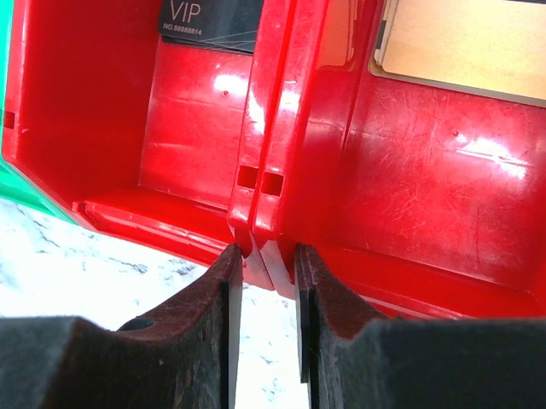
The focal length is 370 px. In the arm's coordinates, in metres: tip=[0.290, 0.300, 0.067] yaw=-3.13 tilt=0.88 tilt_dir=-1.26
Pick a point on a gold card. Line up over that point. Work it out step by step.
Gold card: at (505, 43)
Where the gripper would land: (271, 252)
Error right in the image ≈ 0.090 m
Error up in the image ≈ 0.087 m
Image right, in the arm's axes = (cos(yaw), sin(yaw)) = (cos(-3.13), sin(-3.13)) = (-1.000, -0.012)
Image up, in the arm's axes = (-sin(yaw), cos(yaw)) = (0.012, -1.000)
Move = error right * image right + error up * image up = 0.090 * (-1.000, -0.012) + 0.087 * (0.012, -1.000) = (-0.089, -0.088) m
New position = tip + move = (0.290, 0.300) + (-0.089, -0.088) = (0.201, 0.212) m
Distance to move = sqrt((-0.089)^2 + (-0.088)^2) = 0.125 m
Lined up to begin with (within 0.02 m)? 0.125 >= 0.02, so no
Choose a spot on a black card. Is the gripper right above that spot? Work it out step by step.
Black card: at (210, 20)
Where the gripper would land: (271, 252)
Error right in the image ≈ -0.051 m
Error up in the image ≈ 0.116 m
Image right, in the arm's axes = (cos(yaw), sin(yaw)) = (cos(-3.13), sin(-3.13)) = (-1.000, -0.012)
Image up, in the arm's axes = (-sin(yaw), cos(yaw)) = (0.012, -1.000)
Move = error right * image right + error up * image up = -0.051 * (-1.000, -0.012) + 0.116 * (0.012, -1.000) = (0.052, -0.115) m
New position = tip + move = (0.290, 0.300) + (0.052, -0.115) = (0.342, 0.185) m
Distance to move = sqrt(0.052^2 + (-0.115)^2) = 0.126 m
Lined up (within 0.02 m)? 0.126 >= 0.02, so no
